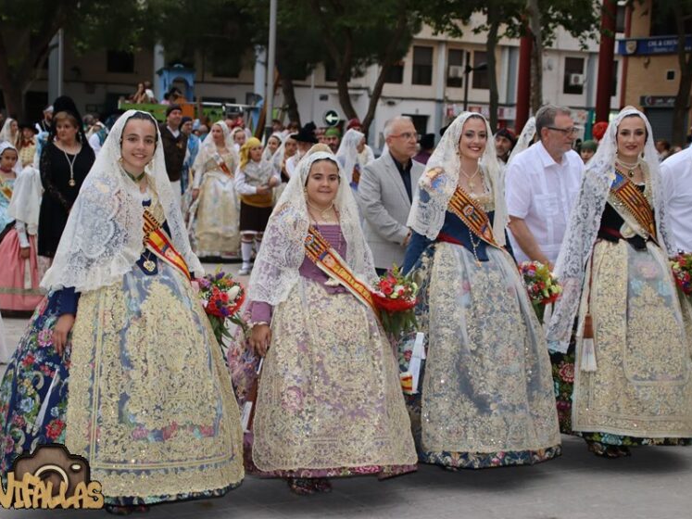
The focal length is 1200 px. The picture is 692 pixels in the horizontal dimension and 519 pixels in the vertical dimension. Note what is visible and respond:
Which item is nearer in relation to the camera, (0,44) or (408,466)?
(408,466)

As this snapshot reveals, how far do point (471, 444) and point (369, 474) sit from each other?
2.32ft

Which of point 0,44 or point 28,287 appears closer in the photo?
point 28,287

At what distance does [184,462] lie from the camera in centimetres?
533

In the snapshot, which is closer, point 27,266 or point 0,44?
point 27,266

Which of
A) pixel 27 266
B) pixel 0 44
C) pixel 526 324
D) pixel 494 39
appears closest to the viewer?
pixel 526 324

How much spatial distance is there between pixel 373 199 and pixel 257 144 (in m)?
7.01

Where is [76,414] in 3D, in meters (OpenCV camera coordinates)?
(-1.18, 0.68, 5.26)

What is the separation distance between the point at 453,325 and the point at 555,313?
0.91 m

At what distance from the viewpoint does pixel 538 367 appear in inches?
260

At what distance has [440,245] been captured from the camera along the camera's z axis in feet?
21.9

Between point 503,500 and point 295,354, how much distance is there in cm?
135

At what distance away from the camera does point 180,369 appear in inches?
213

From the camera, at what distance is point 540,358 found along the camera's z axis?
6.62m

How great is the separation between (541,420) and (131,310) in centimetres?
242

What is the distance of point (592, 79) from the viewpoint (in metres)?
53.4

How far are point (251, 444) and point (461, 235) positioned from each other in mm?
1672

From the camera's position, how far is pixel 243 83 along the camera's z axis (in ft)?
170

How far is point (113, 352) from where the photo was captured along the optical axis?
210 inches

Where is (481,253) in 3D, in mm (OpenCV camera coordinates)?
(752, -33, 6642)

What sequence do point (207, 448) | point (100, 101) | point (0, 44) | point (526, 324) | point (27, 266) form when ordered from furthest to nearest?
point (100, 101) > point (0, 44) > point (27, 266) > point (526, 324) > point (207, 448)

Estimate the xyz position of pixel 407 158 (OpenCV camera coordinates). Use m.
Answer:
(0.42, -0.69, 8.25)

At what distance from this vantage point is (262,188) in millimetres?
15135
